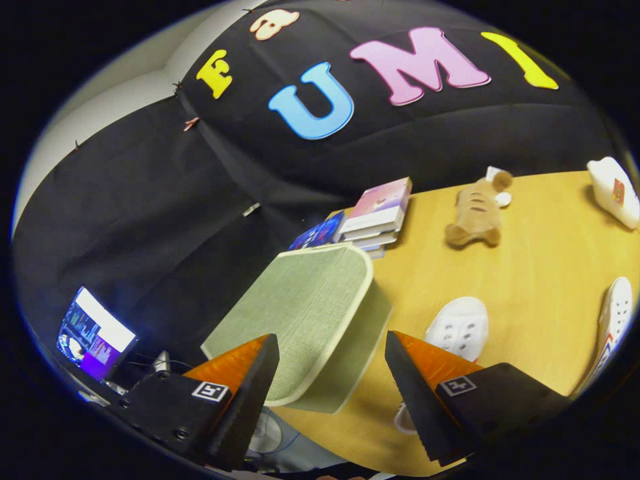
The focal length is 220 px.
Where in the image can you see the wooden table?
(541, 293)

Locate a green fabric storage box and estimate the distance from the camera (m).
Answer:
(307, 320), 0.241 m

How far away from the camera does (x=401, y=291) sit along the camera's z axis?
0.400 meters

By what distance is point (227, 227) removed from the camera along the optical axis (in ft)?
3.423

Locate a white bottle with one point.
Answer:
[617, 192]

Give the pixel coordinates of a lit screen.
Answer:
(94, 333)

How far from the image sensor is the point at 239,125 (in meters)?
0.872

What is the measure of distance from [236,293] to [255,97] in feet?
3.442

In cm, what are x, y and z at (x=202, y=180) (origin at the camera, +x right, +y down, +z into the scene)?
(-62.1, -36.3, 99.6)

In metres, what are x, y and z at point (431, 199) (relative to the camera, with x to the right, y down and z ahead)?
(0.359, -0.155, 0.639)

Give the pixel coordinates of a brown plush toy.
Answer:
[477,213]

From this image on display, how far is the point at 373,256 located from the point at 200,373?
0.518m

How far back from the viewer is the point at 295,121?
0.749 meters

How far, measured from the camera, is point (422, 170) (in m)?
0.663

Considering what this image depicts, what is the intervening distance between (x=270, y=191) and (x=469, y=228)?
37.92 inches

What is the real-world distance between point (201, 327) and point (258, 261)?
494mm

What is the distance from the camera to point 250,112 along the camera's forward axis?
794mm

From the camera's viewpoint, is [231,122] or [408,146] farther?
[231,122]

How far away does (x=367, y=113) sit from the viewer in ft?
1.985

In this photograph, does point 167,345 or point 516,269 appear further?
point 167,345

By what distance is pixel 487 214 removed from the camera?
34.3 cm

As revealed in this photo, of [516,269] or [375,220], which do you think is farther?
[375,220]
